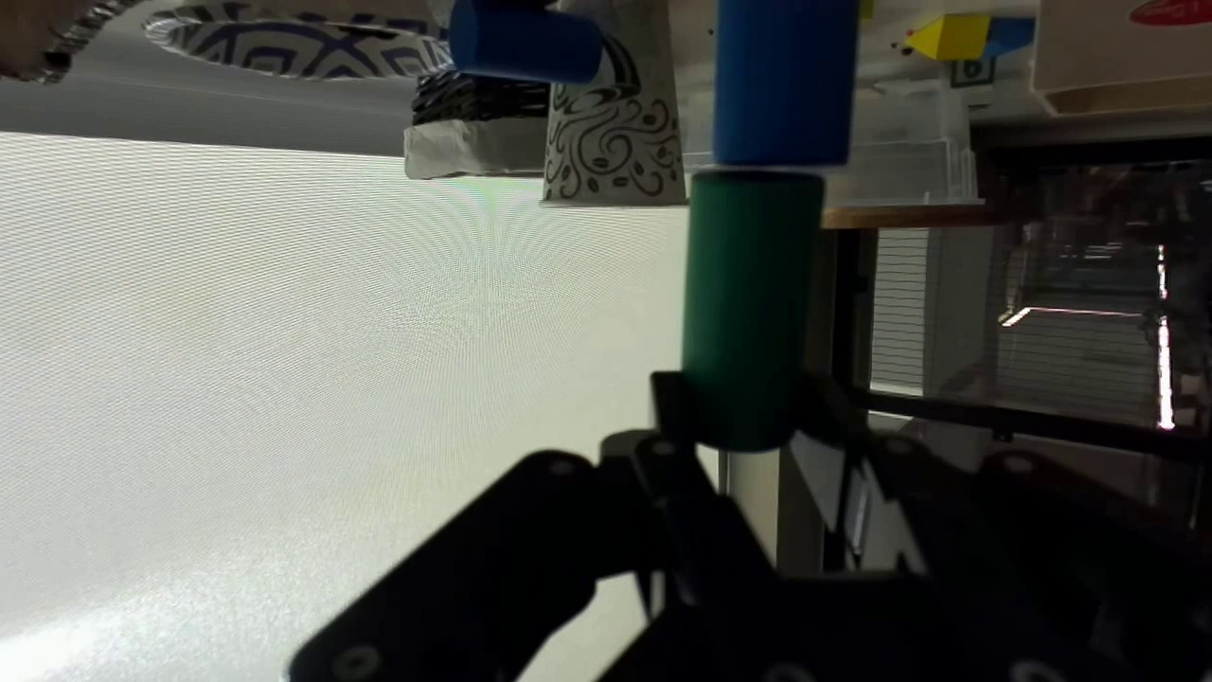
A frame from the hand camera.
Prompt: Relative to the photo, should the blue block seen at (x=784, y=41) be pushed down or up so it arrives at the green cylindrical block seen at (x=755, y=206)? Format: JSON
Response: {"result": "down"}

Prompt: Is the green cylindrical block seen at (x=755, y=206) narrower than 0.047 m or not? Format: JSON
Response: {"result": true}

